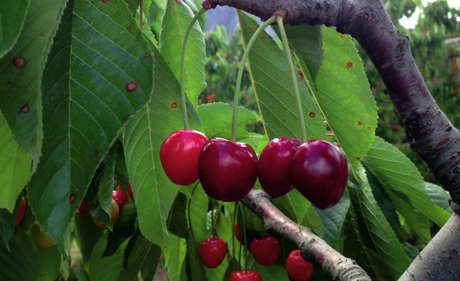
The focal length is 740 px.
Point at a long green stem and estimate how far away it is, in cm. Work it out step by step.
Pixel: (292, 77)
Edges: (279, 16), (306, 141)
Size in pixels = √((306 − 279)² + (141 − 16)²) = 128 px
Physical size ≈ 4.9 cm
Distance = focal length × physical size / size in pixels = 740 × 4.9 / 128 = 28.3 cm
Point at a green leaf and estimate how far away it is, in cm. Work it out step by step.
Pixel: (148, 152)
Edges: (147, 238), (156, 48)
Size in pixels = √((156 − 147)² + (238 − 48)²) = 190 px
Physical size ≈ 8.5 cm
Distance = focal length × physical size / size in pixels = 740 × 8.5 / 190 = 33.1 cm
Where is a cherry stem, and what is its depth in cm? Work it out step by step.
Pixel: (241, 71)
Edges: (230, 139), (273, 16)
Size in pixels = √((273 − 230)² + (139 − 16)²) = 130 px
Physical size ≈ 5.1 cm
Distance = focal length × physical size / size in pixels = 740 × 5.1 / 130 = 29.0 cm
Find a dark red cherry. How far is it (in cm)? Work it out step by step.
Pixel: (320, 172)
Edges: (311, 140), (329, 206)
Size in pixels = √((329 − 311)² + (206 − 140)²) = 68 px
Physical size ≈ 2.5 cm
Distance = focal length × physical size / size in pixels = 740 × 2.5 / 68 = 27.2 cm
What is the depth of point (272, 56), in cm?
34.3
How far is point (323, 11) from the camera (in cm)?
28.6
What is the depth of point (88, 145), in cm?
24.4
